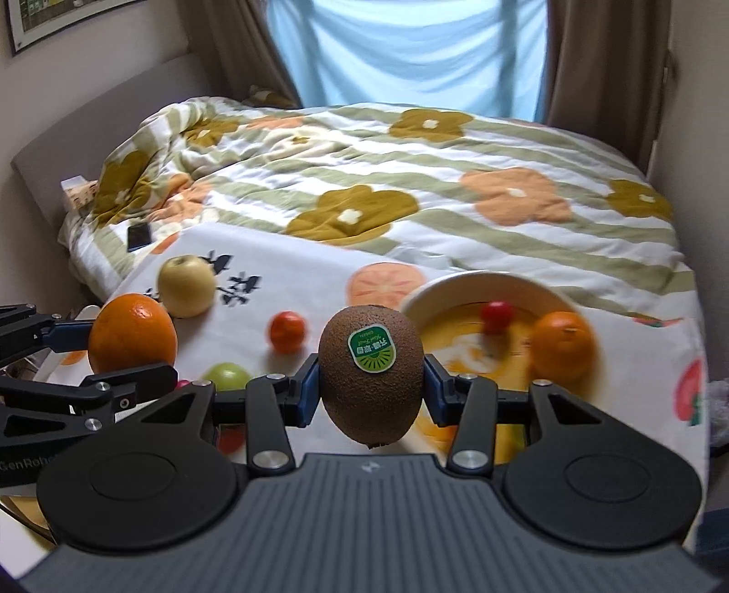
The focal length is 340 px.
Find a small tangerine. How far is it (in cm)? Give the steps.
Pixel: (287, 331)
Edges: (287, 311), (287, 354)
Size in pixels = 354 - 311 = 43 px
Physical size ≈ 4.0 cm
Depth = focal length · physical size / size in pixels = 340 · 4.0 / 43 = 31.6 cm
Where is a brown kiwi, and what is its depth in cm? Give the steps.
Pixel: (372, 374)
Edges: (320, 376), (423, 376)
Size in pixels = 423 - 320 = 103 px
Physical size ≈ 3.8 cm
Depth = focal length · physical size / size in pixels = 340 · 3.8 / 103 = 12.5 cm
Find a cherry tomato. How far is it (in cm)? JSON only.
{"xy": [497, 313], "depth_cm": 28.9}
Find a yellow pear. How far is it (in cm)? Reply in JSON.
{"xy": [187, 285], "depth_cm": 32.7}
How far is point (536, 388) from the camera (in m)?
0.09
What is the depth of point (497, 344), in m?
0.29
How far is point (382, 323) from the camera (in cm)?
12.7
